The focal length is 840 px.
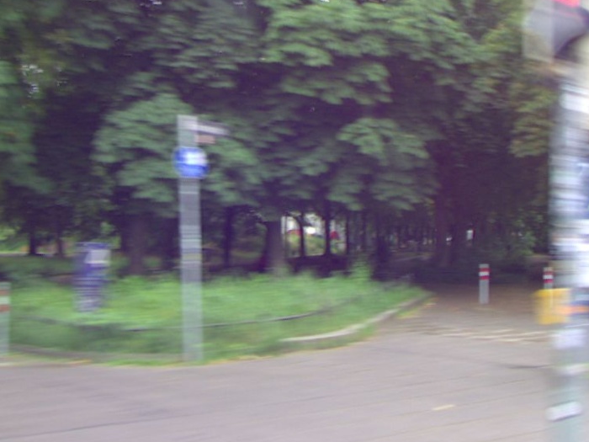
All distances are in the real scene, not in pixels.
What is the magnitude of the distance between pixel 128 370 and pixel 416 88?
16.7m

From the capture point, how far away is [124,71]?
77.0 ft

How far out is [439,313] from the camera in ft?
57.5

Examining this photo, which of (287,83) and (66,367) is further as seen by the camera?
(287,83)

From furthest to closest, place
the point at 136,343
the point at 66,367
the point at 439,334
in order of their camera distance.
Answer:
the point at 439,334, the point at 136,343, the point at 66,367

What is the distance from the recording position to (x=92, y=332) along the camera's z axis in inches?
461

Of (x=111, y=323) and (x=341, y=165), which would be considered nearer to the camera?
(x=111, y=323)

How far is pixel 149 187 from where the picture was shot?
64.7 feet

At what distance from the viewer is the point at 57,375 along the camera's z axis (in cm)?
905

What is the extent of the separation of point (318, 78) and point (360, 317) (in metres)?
8.30

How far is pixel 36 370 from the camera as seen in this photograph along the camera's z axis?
374 inches

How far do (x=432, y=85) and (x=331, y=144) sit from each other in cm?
400

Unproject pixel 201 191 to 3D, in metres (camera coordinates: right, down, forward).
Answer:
(-2.40, -0.71, 21.16)

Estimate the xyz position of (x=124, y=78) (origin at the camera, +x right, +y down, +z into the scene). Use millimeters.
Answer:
(-4759, -3798, 22982)

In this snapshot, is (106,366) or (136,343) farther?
(136,343)

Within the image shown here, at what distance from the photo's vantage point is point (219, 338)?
454 inches

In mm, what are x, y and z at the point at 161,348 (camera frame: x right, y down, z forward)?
(-1830, 1676, 11248)

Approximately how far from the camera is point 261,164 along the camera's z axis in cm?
2199

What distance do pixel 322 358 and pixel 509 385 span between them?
2.54m

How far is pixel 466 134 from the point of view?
28578 millimetres

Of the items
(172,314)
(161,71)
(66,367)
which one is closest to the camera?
(66,367)

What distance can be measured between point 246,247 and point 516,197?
1739 inches

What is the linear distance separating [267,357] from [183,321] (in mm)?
1497
